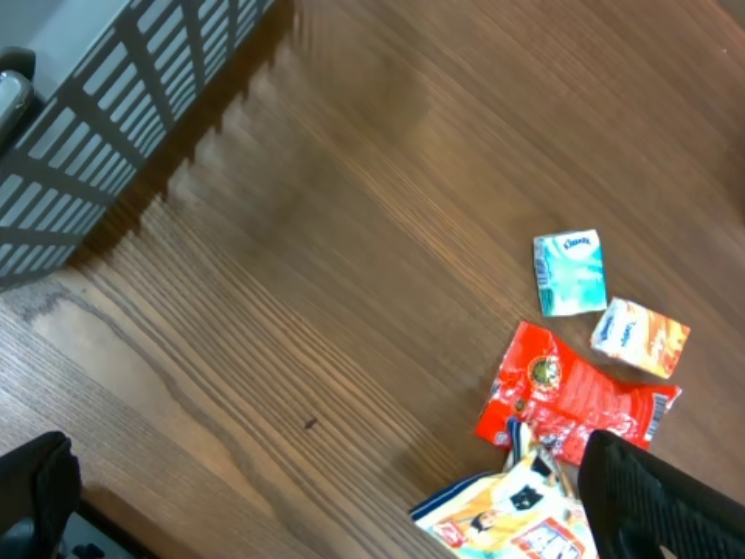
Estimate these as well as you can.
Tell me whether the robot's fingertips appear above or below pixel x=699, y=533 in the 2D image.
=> above
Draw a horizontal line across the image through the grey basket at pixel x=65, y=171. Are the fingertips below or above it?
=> below
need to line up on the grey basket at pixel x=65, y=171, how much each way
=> left: 13.2 centimeters and up: 1.1 centimeters
